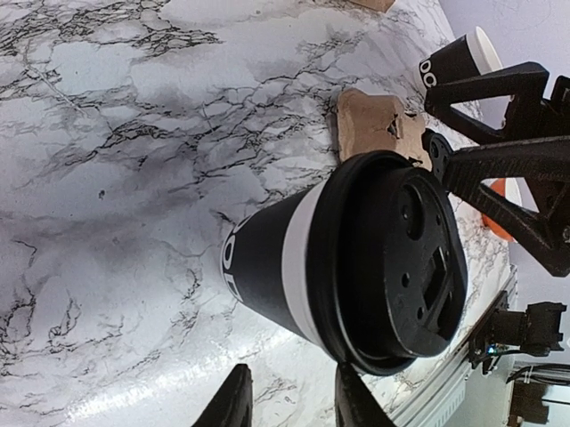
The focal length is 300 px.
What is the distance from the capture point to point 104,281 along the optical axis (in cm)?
14.6

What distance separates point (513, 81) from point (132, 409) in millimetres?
294

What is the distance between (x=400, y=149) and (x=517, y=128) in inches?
3.87

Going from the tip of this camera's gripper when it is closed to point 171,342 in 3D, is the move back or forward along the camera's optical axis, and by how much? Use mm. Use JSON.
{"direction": "forward", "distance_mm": 71}

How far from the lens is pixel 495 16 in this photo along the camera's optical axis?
467 millimetres

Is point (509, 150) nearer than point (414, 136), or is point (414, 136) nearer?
point (509, 150)

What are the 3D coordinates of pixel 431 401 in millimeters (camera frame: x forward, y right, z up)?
(323, 189, -245)

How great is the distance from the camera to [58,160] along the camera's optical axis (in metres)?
0.14

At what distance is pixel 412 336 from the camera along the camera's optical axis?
0.294 ft

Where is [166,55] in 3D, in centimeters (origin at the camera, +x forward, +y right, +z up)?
(17.6, -8.6, 11.4)

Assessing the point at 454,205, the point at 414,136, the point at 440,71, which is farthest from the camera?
the point at 454,205

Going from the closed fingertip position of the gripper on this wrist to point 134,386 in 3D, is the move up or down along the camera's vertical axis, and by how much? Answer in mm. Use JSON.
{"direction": "down", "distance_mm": 48}

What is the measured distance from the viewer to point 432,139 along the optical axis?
30.7cm

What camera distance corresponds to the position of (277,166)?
0.717 feet

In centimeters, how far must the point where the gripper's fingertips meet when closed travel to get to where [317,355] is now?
14.3

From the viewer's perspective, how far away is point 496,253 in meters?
0.47

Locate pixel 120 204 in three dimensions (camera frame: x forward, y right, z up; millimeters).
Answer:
(156, -99, 9)

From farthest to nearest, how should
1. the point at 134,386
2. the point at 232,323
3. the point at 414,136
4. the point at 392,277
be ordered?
the point at 414,136, the point at 232,323, the point at 134,386, the point at 392,277

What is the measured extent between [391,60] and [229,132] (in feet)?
0.83

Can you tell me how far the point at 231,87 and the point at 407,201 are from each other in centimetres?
16.3

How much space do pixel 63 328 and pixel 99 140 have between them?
0.11 m

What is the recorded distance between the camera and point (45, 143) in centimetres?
13.1

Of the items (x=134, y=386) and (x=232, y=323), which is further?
(x=232, y=323)

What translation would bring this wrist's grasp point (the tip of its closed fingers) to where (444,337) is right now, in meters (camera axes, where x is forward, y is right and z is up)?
(0.014, 0.063, 0.004)

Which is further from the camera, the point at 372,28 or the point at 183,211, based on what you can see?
the point at 372,28

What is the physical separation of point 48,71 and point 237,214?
16.1 centimetres

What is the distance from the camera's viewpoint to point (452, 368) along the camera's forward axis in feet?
1.18
